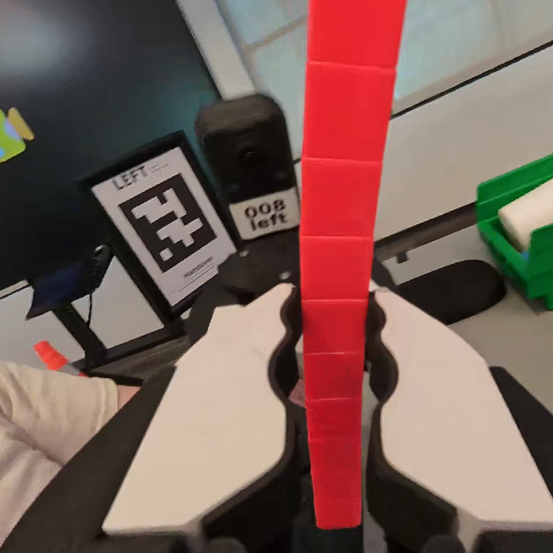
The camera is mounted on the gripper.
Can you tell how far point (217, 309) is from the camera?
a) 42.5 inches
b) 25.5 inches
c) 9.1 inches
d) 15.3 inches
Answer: c)
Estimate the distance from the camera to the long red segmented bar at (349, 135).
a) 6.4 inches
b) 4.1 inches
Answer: b)
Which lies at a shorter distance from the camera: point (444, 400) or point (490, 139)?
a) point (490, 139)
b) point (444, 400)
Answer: b)
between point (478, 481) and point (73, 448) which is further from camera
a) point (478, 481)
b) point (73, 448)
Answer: b)
